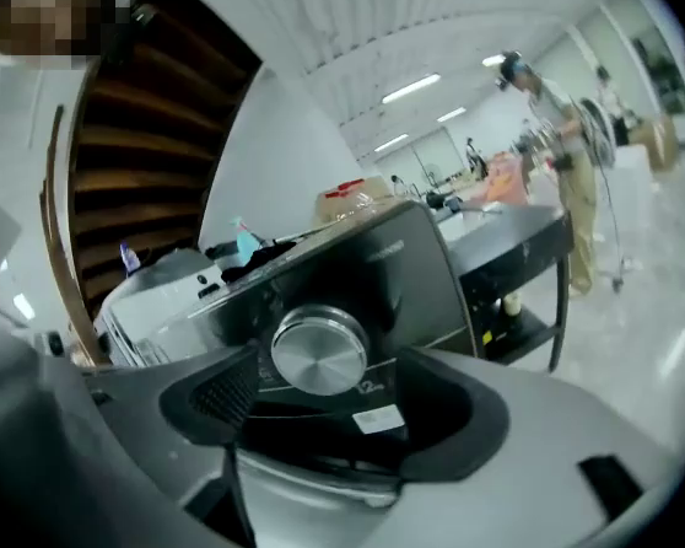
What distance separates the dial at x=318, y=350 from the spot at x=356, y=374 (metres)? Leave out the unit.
0.029
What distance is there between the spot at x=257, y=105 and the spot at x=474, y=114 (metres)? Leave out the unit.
7.155
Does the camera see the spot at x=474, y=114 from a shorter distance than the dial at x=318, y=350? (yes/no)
no
